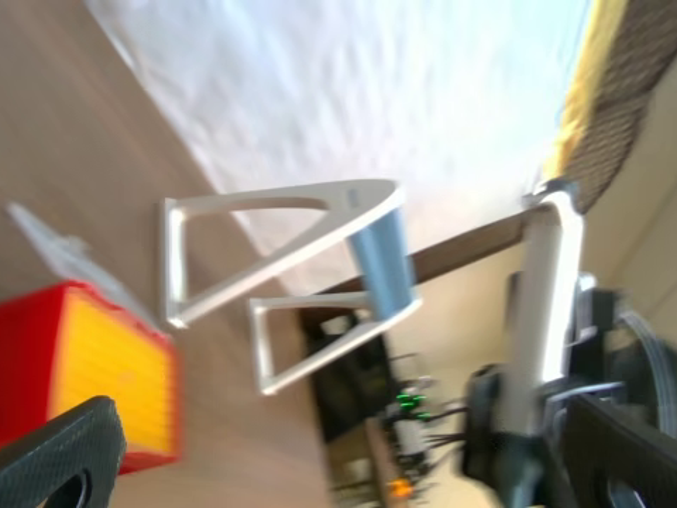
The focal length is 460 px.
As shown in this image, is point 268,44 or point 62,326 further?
point 268,44

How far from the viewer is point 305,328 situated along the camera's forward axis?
1.226m

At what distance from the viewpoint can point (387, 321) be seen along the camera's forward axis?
27.89 inches

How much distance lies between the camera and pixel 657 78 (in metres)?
0.892

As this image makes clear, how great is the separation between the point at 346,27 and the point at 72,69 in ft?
1.158

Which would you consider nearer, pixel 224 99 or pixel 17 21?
pixel 17 21

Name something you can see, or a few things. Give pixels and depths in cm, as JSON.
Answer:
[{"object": "tip box", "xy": [74, 370], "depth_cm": 23.5}]

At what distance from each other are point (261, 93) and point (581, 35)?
20.98 inches

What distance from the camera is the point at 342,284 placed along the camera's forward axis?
1218mm

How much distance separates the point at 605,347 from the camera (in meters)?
0.249

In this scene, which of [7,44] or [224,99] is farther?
[224,99]

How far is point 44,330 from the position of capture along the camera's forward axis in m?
0.236

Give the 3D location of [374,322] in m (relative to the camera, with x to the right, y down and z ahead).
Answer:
(0.055, 0.106, 0.710)

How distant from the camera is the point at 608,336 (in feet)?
0.821

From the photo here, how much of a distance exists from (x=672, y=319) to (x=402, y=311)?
7.402 feet

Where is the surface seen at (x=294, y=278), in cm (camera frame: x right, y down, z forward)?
(-11.0, 6.1, 112.8)

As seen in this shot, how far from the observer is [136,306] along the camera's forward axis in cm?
42.6

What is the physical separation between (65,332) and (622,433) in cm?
25.2
